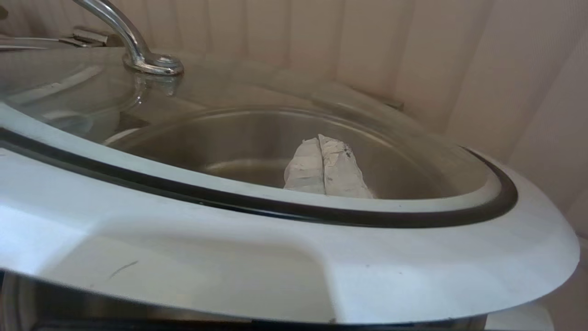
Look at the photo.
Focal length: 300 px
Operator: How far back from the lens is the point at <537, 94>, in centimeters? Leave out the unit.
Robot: 28
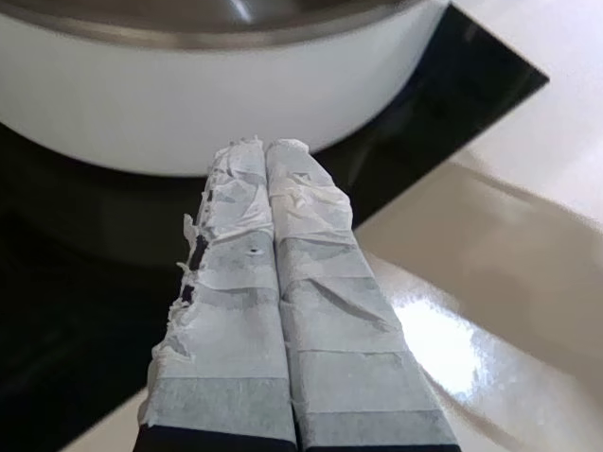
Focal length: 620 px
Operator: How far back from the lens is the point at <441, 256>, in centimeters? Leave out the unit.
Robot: 33
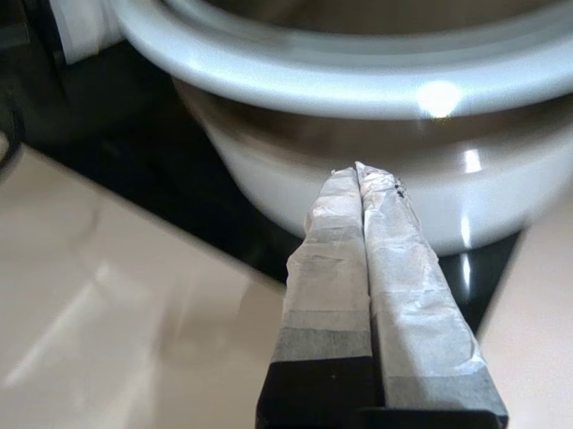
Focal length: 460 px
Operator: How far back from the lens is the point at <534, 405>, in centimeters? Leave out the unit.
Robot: 26
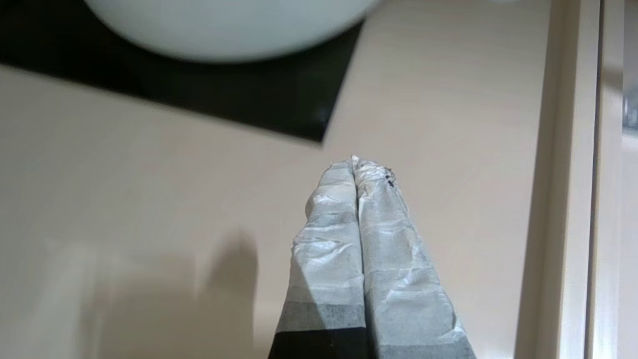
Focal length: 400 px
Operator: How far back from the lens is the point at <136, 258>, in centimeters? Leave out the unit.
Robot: 27
